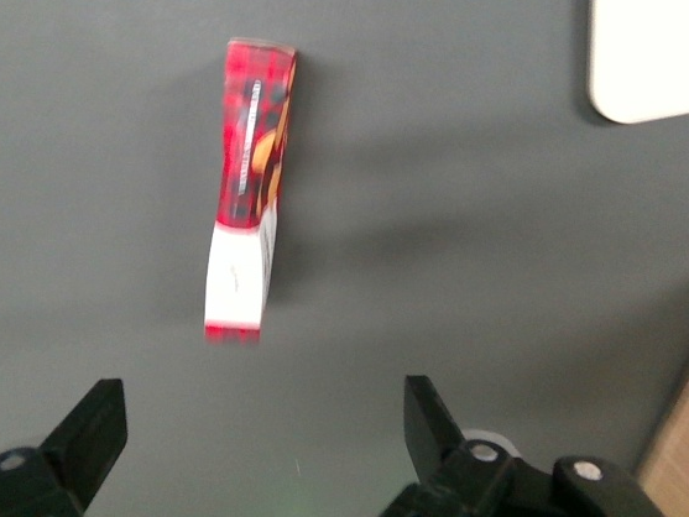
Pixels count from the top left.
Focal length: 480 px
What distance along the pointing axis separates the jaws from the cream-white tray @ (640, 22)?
Roughly 250 mm ahead of the tips.
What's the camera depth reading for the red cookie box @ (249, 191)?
338 mm from the camera.
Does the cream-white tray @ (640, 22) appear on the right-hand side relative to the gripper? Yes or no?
Yes.
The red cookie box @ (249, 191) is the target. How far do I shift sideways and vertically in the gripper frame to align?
It's 20 mm left and 47 mm up in the gripper's frame.
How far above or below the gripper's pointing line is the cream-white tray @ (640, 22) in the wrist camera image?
Nudge it 176 mm up.
